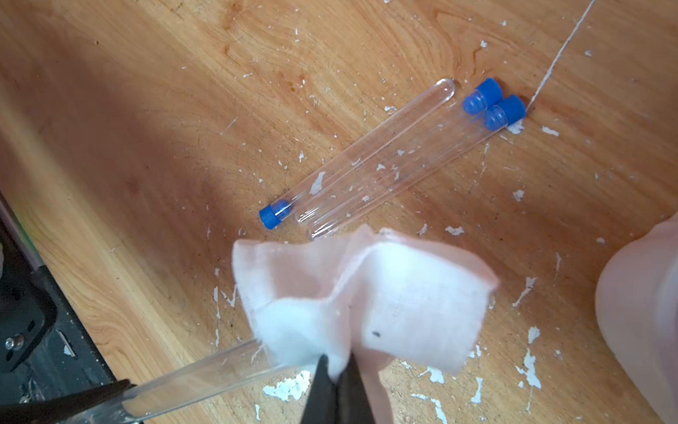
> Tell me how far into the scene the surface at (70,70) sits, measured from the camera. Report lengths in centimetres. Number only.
29.9
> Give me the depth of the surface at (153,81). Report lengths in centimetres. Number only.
27.1
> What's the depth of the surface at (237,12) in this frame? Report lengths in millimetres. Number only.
255
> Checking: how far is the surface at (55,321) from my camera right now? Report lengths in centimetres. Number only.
27.5
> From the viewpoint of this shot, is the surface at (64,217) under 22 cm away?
No.
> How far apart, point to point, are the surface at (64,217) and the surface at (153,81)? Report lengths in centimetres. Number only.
15.2
